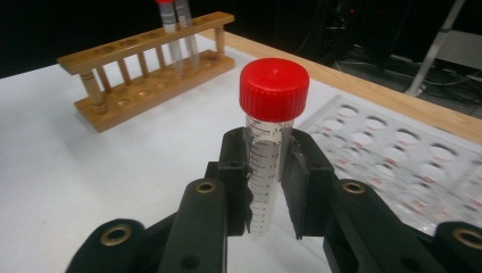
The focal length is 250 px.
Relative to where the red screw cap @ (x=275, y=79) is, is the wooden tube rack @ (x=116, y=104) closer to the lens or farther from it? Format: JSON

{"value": "farther"}

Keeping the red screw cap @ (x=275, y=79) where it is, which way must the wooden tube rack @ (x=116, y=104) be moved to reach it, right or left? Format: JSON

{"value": "right"}

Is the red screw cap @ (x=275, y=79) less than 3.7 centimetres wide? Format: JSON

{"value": true}

